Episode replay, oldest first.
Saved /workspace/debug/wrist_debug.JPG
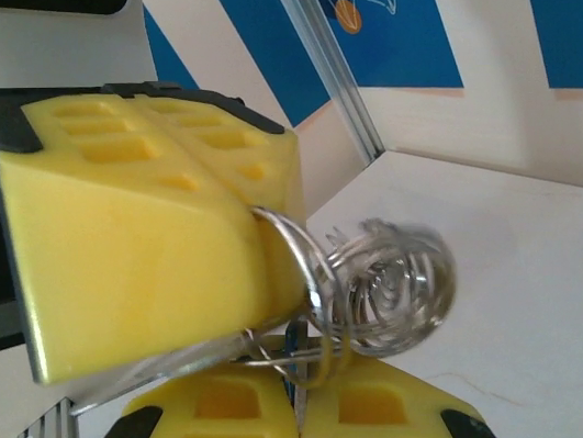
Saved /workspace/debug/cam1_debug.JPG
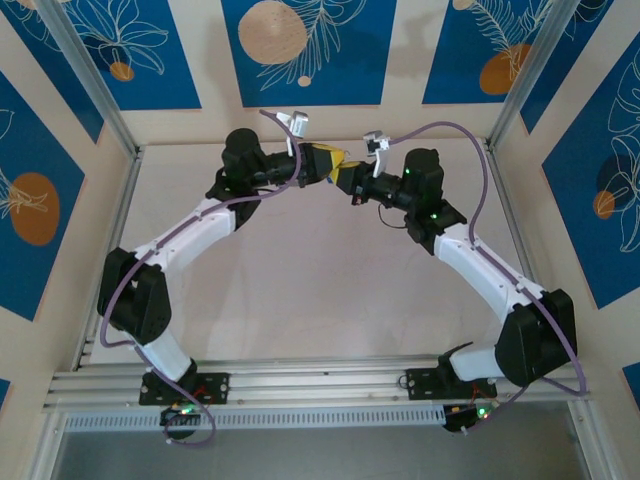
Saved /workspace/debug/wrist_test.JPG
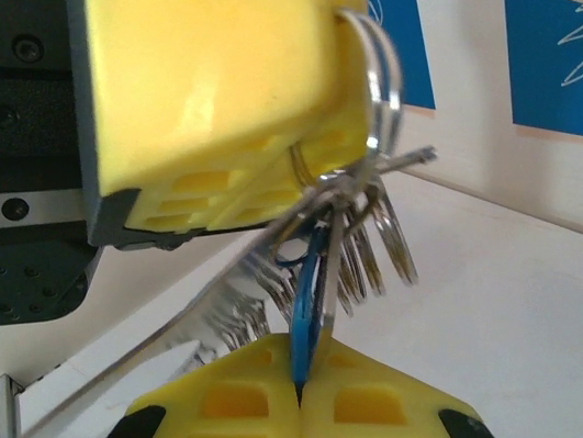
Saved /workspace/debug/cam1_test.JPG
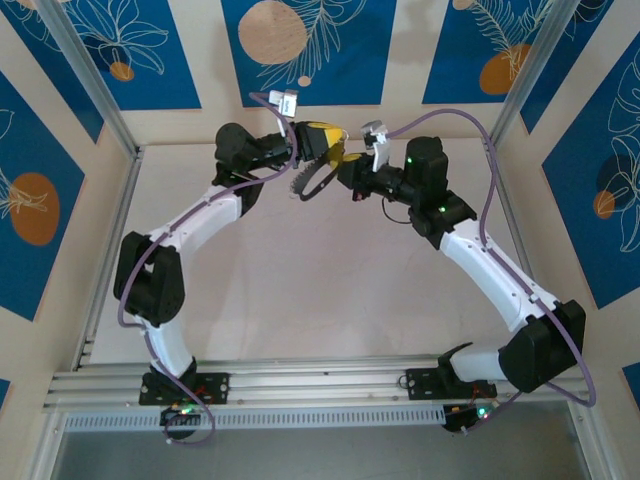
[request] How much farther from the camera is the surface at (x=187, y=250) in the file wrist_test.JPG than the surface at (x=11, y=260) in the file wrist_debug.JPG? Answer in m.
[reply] 0.745 m.
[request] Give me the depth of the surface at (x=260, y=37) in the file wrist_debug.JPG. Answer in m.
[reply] Roughly 0.731 m.
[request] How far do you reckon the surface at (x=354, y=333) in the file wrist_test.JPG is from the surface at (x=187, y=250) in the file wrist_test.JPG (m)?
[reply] Roughly 0.392 m.
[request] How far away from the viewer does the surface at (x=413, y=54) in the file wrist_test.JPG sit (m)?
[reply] Roughly 0.606 m.
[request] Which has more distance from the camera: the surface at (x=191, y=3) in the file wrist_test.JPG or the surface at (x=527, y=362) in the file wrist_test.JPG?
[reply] The surface at (x=527, y=362) in the file wrist_test.JPG.
